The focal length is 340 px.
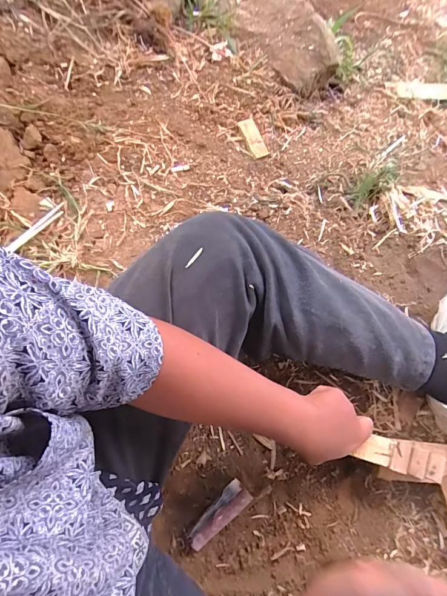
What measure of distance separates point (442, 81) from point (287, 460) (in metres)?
1.350

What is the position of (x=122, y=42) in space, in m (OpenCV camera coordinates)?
(-0.217, -0.549, 0.733)

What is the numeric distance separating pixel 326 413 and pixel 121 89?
0.734 metres

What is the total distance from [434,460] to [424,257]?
0.432 m

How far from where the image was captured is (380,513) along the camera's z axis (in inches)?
20.29

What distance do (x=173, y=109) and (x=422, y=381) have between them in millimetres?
697

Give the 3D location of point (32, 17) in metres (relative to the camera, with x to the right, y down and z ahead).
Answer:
(-0.381, -0.559, 0.681)

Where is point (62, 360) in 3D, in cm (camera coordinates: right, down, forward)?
(-11.0, 4.3, 23.4)

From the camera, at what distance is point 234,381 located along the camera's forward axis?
338mm

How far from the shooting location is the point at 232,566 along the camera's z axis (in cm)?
49.0

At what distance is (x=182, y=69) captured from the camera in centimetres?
78.6

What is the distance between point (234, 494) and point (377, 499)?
22.1 cm

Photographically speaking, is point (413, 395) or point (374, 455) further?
point (413, 395)

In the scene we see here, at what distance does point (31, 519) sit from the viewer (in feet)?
0.775

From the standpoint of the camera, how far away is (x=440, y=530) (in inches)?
20.04

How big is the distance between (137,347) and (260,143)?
629mm

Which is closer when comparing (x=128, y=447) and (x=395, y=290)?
(x=128, y=447)

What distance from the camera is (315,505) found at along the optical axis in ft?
1.660

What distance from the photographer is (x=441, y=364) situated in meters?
0.478

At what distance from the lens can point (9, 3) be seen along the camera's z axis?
661 millimetres

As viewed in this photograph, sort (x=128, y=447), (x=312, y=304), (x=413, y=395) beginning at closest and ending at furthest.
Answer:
(x=128, y=447) → (x=312, y=304) → (x=413, y=395)

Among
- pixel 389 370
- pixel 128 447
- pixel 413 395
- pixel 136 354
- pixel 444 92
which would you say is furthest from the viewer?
pixel 444 92

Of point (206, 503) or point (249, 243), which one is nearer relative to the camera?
point (249, 243)
